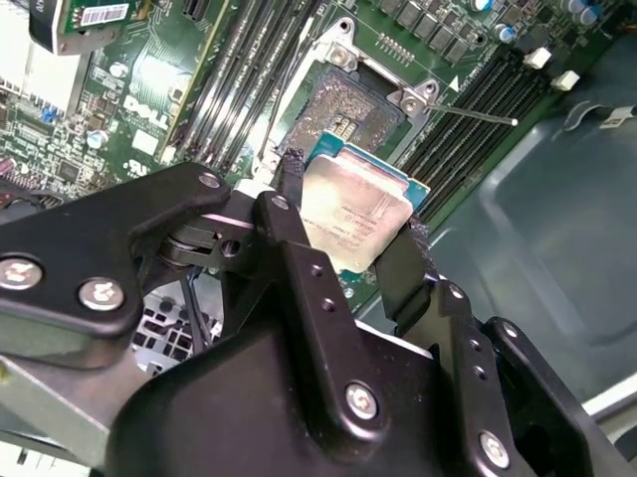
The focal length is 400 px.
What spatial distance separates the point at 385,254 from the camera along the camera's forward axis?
15.5 centimetres

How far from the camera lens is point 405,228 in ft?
0.491

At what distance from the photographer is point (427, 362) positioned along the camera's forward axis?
0.090 metres

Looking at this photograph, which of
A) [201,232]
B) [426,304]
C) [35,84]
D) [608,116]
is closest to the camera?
[201,232]

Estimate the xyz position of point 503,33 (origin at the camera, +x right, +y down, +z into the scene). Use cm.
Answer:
(9.0, -9.9, 18.9)

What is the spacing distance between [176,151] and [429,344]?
0.182m

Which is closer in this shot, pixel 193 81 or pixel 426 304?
pixel 426 304

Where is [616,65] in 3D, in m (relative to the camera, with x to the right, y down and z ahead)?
(0.146, -0.084, 0.191)

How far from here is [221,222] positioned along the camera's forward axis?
100mm

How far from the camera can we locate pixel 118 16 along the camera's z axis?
0.168 m

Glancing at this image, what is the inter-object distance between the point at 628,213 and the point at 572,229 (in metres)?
0.022

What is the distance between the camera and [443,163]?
236 mm

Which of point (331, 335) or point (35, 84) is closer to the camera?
point (331, 335)

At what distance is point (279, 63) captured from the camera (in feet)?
0.679

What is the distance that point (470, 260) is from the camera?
0.221 m

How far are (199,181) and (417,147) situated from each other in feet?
0.531

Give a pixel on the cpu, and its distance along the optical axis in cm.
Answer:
(348,224), 14.9 cm

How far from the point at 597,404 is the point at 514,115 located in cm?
15.4
